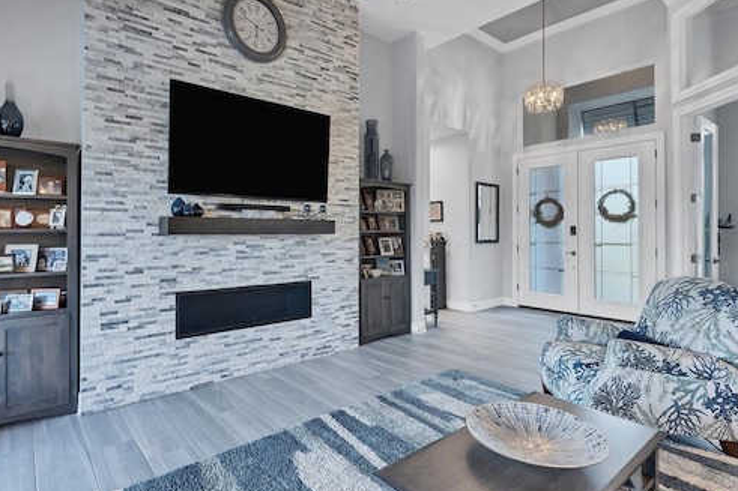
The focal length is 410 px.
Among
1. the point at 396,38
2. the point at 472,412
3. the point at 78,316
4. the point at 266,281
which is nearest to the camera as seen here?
the point at 472,412

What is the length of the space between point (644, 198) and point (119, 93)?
6016 millimetres

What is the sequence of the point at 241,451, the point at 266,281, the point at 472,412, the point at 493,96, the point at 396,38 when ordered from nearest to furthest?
the point at 472,412
the point at 241,451
the point at 266,281
the point at 396,38
the point at 493,96

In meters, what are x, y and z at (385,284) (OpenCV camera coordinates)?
(0.18, 0.45, 4.89)

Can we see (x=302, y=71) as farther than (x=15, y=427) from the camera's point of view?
Yes

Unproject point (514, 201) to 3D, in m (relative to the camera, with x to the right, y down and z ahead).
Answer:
(2.32, -0.71, 6.79)

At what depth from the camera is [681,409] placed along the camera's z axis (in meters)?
2.38

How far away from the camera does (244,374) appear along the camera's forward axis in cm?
361

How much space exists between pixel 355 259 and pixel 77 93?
2890 mm

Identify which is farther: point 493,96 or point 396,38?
point 493,96

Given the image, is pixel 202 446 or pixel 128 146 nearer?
pixel 202 446

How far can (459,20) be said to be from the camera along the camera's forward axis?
482cm

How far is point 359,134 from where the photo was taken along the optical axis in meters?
4.94

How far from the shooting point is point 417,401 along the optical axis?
3.04 m

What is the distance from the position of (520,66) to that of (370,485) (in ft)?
21.6

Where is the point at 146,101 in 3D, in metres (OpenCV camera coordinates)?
(-1.70, -1.10, 3.02)

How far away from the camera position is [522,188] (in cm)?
670

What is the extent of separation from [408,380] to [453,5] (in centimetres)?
393

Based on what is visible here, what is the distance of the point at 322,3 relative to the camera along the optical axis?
4.19m

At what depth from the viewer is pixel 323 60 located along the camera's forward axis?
422 cm

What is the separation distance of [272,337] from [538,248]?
4566 mm

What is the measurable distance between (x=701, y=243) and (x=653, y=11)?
3.05m

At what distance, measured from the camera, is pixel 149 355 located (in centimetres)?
308
